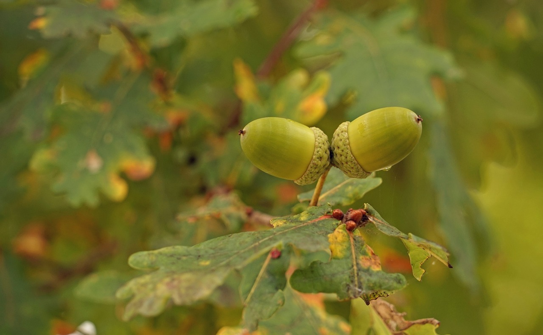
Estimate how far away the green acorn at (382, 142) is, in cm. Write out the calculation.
Opposite edges: (331, 162), (422, 126)
Actual size: about 3.2 cm
Apparent size = sqrt((422 - 331)^2 + (162 - 126)^2) = 98 px
Focal length: about 1780 px
Depth = focal length * actual size / apparent size = 1780 * 3.2 / 98 = 58.1 cm
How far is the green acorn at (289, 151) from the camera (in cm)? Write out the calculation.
Opposite edges: (238, 132), (329, 163)
Actual size: about 3.1 cm
Apparent size = sqrt((329 - 238)^2 + (163 - 132)^2) = 96 px
Depth = focal length * actual size / apparent size = 1780 * 3.1 / 96 = 57.5 cm
